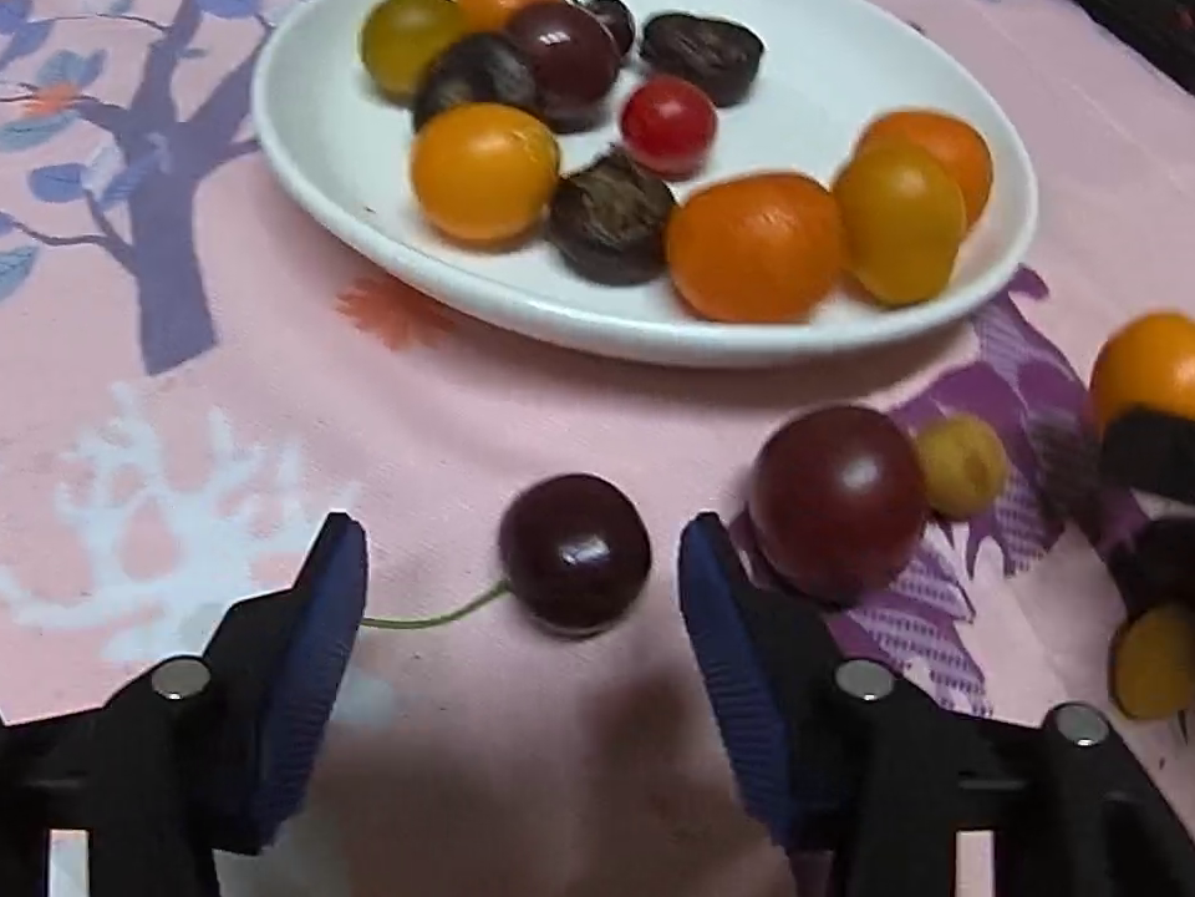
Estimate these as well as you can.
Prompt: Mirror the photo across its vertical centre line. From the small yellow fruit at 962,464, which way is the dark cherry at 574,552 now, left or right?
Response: right

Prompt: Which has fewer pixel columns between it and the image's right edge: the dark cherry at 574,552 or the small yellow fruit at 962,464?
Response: the small yellow fruit

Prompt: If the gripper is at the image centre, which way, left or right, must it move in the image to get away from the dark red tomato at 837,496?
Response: left

